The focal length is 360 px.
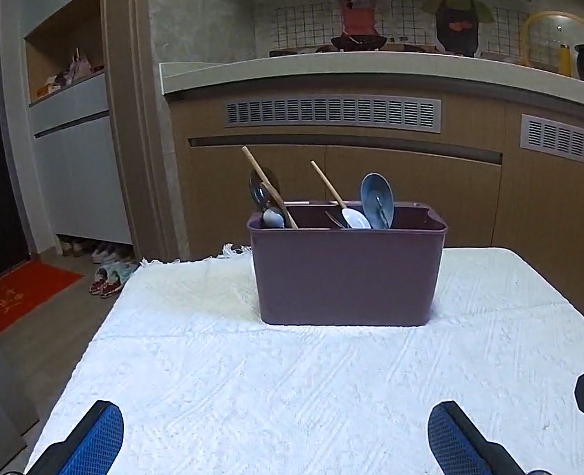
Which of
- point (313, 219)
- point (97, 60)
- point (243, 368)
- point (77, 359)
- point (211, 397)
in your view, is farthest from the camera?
point (97, 60)

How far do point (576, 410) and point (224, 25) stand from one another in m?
1.524

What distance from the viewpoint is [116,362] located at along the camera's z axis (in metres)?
0.313

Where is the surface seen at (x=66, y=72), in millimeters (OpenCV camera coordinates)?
(-1326, -1071, 1727)

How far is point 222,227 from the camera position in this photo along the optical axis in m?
1.165

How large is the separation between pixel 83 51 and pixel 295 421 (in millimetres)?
2267

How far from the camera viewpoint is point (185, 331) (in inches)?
14.10

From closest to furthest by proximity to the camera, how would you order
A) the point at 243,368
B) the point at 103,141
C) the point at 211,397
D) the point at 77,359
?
the point at 211,397, the point at 243,368, the point at 77,359, the point at 103,141

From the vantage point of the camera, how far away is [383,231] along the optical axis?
1.049ft

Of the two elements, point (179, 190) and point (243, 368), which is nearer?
point (243, 368)

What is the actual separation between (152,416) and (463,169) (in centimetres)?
80.8

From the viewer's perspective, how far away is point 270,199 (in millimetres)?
382

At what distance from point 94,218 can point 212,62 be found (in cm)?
103.7

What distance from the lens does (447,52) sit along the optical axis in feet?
3.803

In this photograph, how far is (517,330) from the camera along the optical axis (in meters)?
0.333

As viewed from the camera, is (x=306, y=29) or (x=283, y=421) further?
(x=306, y=29)

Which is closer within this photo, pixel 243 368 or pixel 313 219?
pixel 243 368

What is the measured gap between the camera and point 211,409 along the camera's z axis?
0.259 m

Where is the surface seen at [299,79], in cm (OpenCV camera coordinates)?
(2.3, -41.1, 87.8)

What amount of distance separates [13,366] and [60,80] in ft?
5.365

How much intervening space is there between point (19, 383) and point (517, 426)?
1.388 m

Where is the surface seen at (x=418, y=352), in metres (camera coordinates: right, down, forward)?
(0.121, 0.105, 0.315)

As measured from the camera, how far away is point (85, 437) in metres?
0.075
